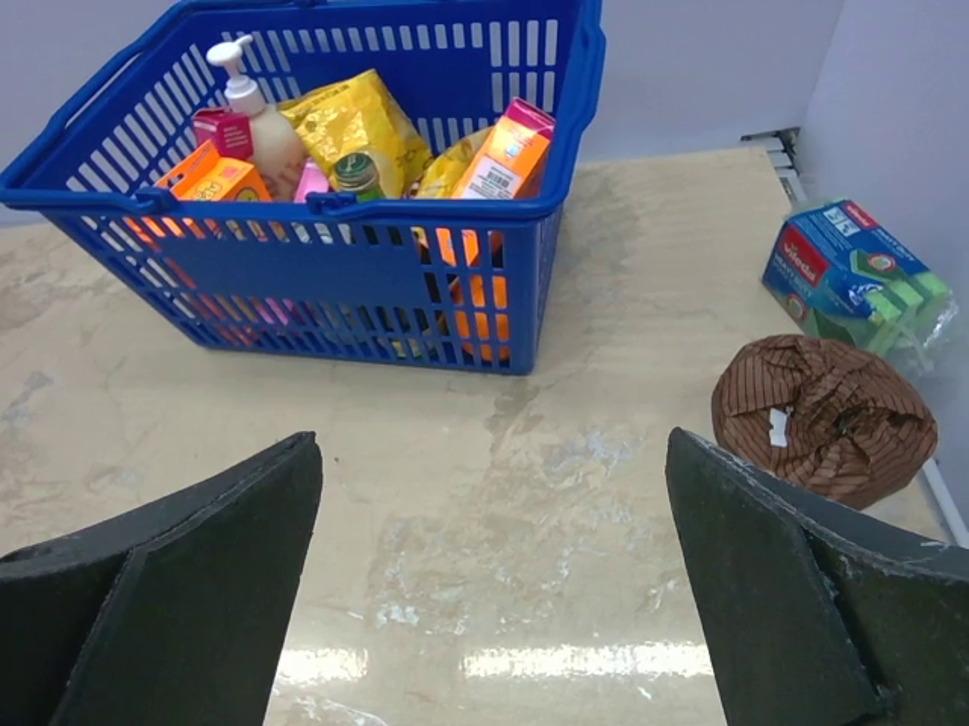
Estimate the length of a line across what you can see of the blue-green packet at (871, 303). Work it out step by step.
True size ≈ 14.6 cm
Endpoints: (783, 226), (932, 357)
Size in pixels = √((932 - 783)² + (357 - 226)²) = 198 px
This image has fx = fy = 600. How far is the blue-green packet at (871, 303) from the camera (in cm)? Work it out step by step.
Depth = focal length · true size / size in pixels = 600 · 14.6 / 198 = 44.2 cm
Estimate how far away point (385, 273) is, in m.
0.41
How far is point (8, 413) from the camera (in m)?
0.55
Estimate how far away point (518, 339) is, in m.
0.46
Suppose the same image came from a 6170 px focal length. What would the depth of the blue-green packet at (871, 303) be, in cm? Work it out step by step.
Depth = focal length · true size / size in pixels = 6170 · 14.6 / 198 = 455.0 cm
